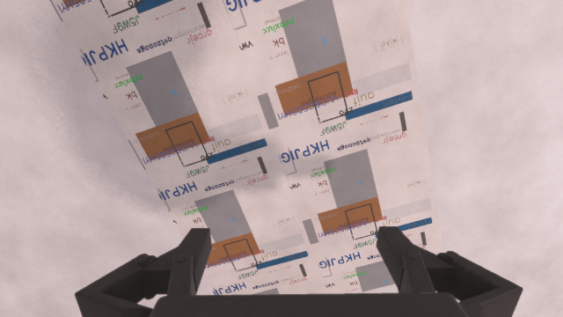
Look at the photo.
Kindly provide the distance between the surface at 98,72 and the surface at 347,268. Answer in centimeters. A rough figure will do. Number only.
25
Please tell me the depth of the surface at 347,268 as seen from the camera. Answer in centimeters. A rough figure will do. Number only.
25
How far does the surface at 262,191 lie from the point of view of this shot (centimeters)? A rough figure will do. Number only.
22
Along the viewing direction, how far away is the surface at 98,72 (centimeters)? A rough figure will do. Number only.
19
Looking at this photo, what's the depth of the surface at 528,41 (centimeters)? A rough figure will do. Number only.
18
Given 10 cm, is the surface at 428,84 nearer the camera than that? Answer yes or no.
No.
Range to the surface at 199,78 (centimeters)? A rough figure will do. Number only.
19
